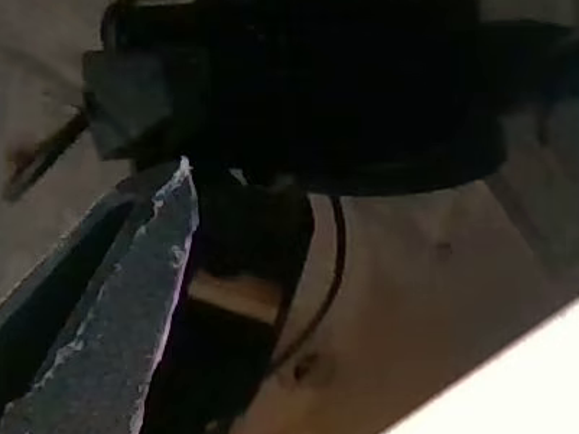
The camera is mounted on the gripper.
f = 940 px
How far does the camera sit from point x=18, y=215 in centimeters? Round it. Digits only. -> 17
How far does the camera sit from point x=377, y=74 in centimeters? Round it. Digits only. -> 16
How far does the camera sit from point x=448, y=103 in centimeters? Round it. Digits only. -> 17
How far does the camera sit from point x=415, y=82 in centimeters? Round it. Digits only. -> 16
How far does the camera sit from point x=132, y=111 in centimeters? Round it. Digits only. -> 16
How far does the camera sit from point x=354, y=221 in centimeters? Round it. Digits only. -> 17
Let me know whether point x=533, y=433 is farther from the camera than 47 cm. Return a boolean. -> False
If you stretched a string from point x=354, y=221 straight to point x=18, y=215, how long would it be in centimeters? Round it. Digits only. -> 6
